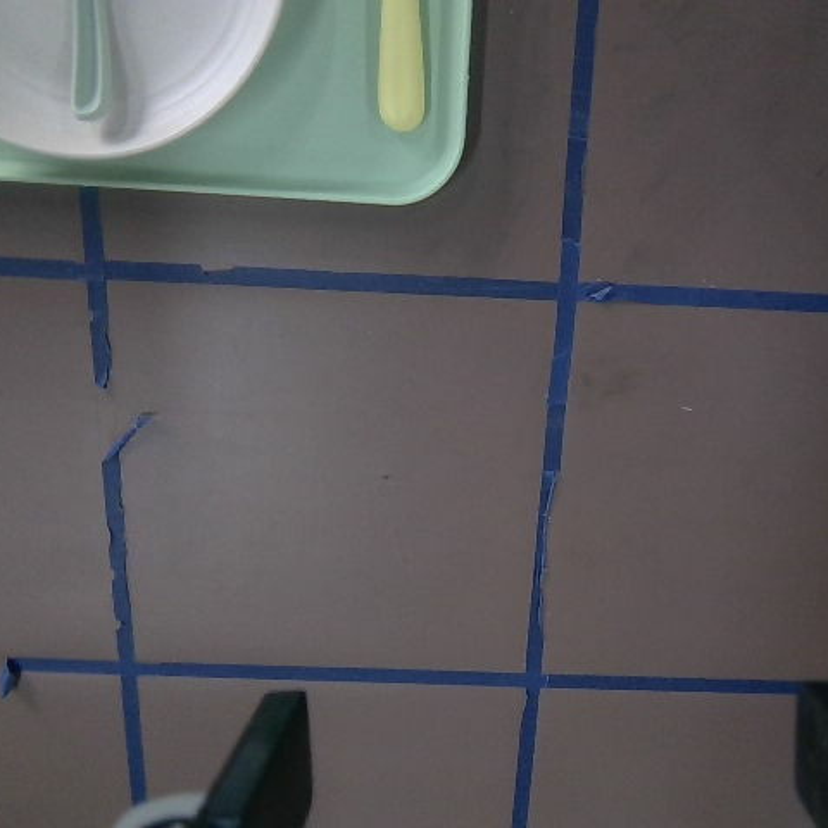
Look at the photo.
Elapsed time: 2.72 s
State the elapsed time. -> The elapsed time is 2.72 s.
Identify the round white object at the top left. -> It is a plate.
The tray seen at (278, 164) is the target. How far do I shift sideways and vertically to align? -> That's 118 mm left and 157 mm up.
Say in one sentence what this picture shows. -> A pale green tray holding a white plate and utensils sits on a brown surface marked with a grid of blue tape.
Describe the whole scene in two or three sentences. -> A brownish surface is divided by strips of blue tape, some of them torn or peeling. At the top left, a light green tray holds a white plate, with a green handle over the plate and a yellow handle beside it. Dark gripper fingers show at the bottom and right edges.
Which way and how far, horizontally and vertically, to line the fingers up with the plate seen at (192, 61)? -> Translate 155 mm left and 203 mm up.
